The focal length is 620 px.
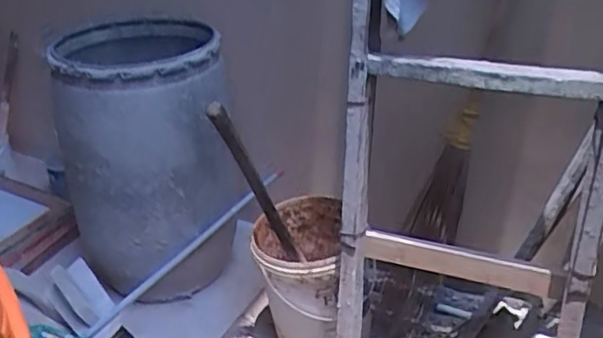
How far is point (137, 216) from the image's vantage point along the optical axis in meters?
1.62

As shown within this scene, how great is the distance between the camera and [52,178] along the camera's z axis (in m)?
2.14

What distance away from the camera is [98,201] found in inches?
63.15

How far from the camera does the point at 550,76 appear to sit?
3.481 ft

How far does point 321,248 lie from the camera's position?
1.82 meters

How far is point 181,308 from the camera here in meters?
1.86

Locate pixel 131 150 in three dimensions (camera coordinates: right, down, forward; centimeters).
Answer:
(-42.4, -4.7, 153.8)

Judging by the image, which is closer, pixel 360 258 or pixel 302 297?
pixel 360 258

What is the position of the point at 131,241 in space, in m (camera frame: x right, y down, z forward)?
(-0.456, 0.195, 1.657)

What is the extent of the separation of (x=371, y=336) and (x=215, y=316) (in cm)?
47.0

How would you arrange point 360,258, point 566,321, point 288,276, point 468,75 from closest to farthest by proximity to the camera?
1. point 468,75
2. point 566,321
3. point 360,258
4. point 288,276

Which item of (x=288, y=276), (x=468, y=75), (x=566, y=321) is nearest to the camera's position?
(x=468, y=75)

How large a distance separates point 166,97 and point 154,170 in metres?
0.20

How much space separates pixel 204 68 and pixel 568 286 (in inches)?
37.31

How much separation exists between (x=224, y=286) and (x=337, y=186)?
492 millimetres

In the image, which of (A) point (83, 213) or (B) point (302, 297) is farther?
(A) point (83, 213)

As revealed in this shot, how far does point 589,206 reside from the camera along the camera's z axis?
1.12 metres

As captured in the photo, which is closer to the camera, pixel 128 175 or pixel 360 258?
pixel 360 258

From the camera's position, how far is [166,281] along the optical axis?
1.85 m

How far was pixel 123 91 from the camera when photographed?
1.46 metres

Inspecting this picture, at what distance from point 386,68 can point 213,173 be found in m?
0.66

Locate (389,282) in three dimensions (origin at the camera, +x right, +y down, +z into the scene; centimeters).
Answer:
(27.4, 35.5, 193.5)

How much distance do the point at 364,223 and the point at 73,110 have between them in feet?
2.42
